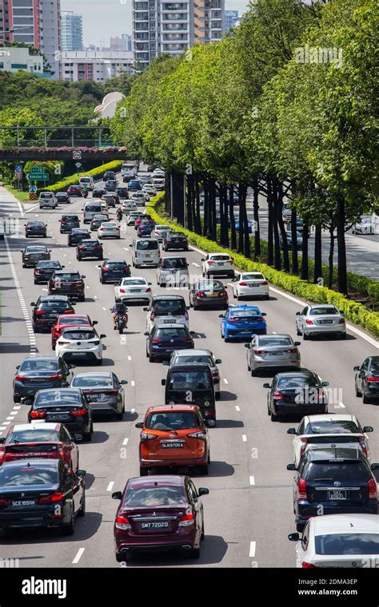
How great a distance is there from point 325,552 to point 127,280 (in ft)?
152

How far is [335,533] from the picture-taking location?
18609 mm

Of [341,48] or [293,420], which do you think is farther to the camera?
[341,48]

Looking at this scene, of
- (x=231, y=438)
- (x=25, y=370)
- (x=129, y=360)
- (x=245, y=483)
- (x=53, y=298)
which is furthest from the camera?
(x=53, y=298)

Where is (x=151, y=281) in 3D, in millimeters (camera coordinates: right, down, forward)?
(-2091, -1211, 74875)

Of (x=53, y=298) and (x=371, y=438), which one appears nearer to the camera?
(x=371, y=438)

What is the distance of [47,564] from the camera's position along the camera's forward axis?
21875 millimetres

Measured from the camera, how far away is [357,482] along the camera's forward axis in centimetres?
2373

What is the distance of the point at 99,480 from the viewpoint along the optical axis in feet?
97.0

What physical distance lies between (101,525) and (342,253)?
1570 inches

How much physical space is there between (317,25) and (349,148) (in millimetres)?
31937

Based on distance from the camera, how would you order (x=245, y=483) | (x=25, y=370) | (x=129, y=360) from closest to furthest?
(x=245, y=483)
(x=25, y=370)
(x=129, y=360)

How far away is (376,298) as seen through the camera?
6156 centimetres

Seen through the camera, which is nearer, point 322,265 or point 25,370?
point 25,370

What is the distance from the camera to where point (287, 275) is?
72125 mm

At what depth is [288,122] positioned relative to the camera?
65.0m

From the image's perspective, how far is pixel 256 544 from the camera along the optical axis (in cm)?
2291

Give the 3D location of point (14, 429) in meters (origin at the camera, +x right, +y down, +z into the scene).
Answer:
(-3.68, 2.65, 28.64)

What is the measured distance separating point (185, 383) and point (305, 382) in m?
3.18

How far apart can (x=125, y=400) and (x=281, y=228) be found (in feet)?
127

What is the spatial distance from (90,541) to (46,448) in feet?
12.6

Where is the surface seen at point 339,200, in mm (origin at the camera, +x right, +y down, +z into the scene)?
(7014, -4807, 63625)

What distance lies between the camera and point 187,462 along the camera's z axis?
29.3 m
